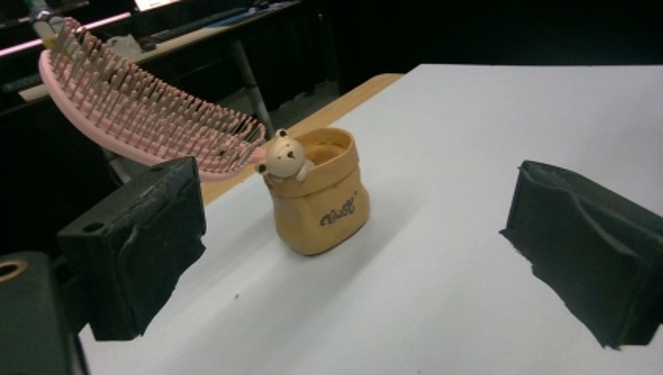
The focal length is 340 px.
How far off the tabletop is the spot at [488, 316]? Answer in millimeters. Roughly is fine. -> 0 millimeters
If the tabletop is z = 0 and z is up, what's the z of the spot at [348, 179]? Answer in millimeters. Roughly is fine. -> 55 millimeters
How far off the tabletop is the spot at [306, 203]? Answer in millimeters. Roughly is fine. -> 55 millimeters
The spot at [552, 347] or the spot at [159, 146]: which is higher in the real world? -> the spot at [159, 146]
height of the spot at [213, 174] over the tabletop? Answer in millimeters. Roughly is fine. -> 109 millimeters
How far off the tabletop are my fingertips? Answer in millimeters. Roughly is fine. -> 133 millimeters
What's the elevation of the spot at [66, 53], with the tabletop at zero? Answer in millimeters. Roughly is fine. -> 190 millimeters
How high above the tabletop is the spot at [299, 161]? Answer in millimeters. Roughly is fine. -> 90 millimeters
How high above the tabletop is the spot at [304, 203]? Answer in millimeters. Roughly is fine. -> 55 millimeters
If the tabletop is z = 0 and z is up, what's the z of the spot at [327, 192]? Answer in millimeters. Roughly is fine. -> 56 millimeters
